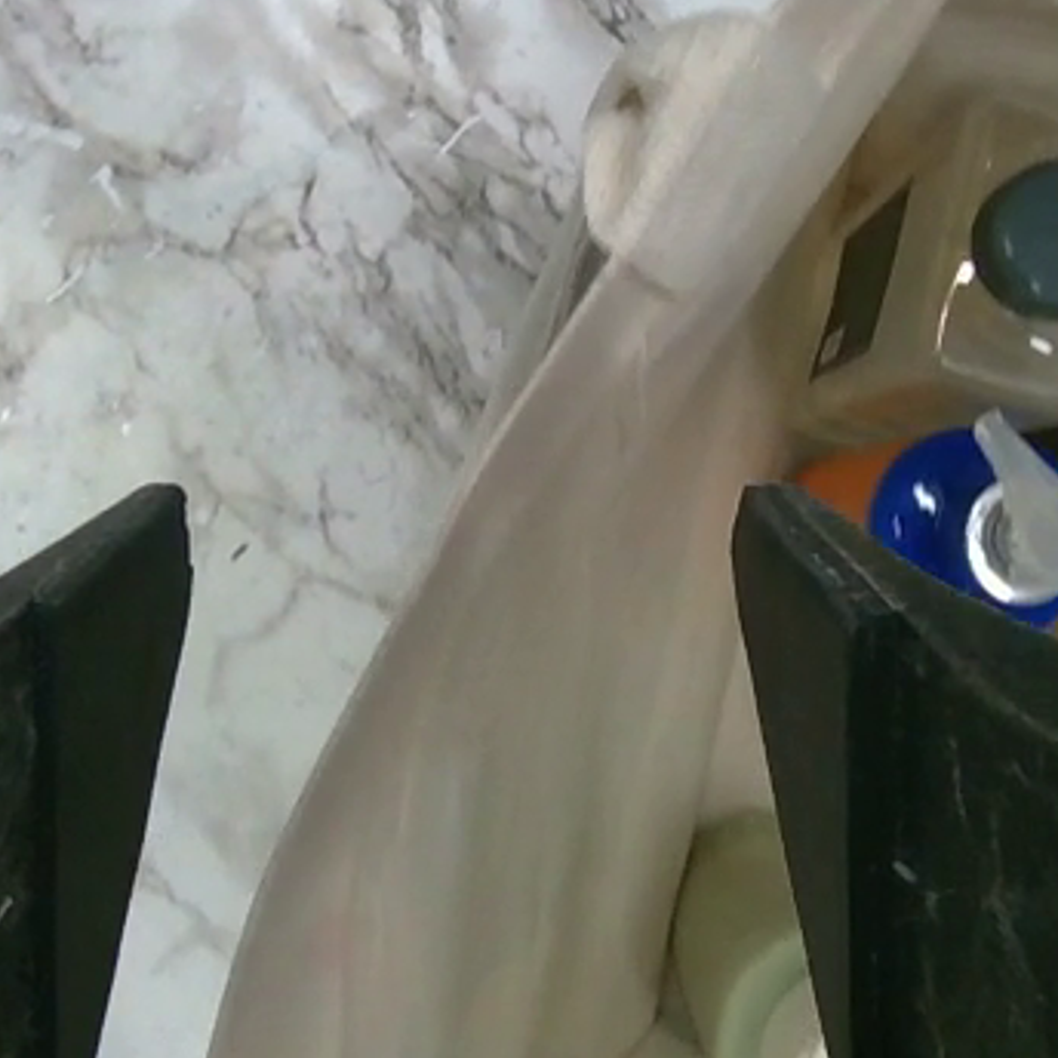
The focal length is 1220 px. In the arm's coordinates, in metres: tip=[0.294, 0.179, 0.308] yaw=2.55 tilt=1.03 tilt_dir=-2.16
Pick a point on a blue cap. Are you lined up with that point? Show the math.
Blue cap: pixel (976, 518)
Where the gripper would land if lowered vertically: (471, 509)
Offset right in the image ≈ 0.112 m
Offset up in the image ≈ 0.000 m
Image right, in the arm's axes = (cos(yaw), sin(yaw)) = (cos(2.55), sin(2.55)) = (-0.830, 0.558)
Image up, in the arm's axes = (-sin(yaw), cos(yaw)) = (-0.558, -0.830)
Move = offset right · image right + offset up · image up = 0.112 · (-0.830, 0.558) + 0.000 · (-0.558, -0.830) = (-0.093, 0.062) m
New position = tip + move = (0.294, 0.179) + (-0.093, 0.062) = (0.201, 0.241) m
Length of the move = √((-0.093)² + 0.062²) = 0.112 m
Lined up (within 0.02 m)? 0.112 ≥ 0.02, so no
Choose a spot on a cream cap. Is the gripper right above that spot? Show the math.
Cream cap: pixel (745, 973)
Where the gripper would land if lowered vertically: (471, 509)
Offset right in the image ≈ 0.063 m
Offset up in the image ≈ -0.113 m
Image right, in the arm's axes = (cos(yaw), sin(yaw)) = (cos(2.55), sin(2.55)) = (-0.830, 0.558)
Image up, in the arm's axes = (-sin(yaw), cos(yaw)) = (-0.558, -0.830)
Move = offset right · image right + offset up · image up = 0.063 · (-0.830, 0.558) + (-0.113) · (-0.558, -0.830) = (0.011, 0.129) m
New position = tip + move = (0.294, 0.179) + (0.011, 0.129) = (0.305, 0.308) m
Length of the move = √(0.011² + 0.129²) = 0.129 m
Lined up (within 0.02 m)? 0.129 ≥ 0.02, so no
